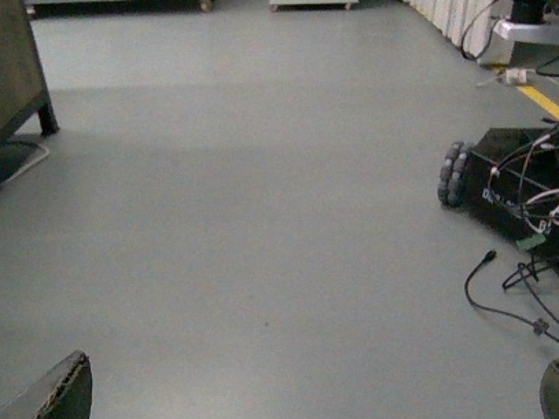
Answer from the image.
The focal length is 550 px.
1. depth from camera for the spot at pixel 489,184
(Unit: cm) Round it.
Roughly 112 cm
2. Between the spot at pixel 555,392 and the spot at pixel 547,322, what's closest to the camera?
The spot at pixel 555,392
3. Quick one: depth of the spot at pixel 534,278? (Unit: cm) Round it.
Roughly 105 cm
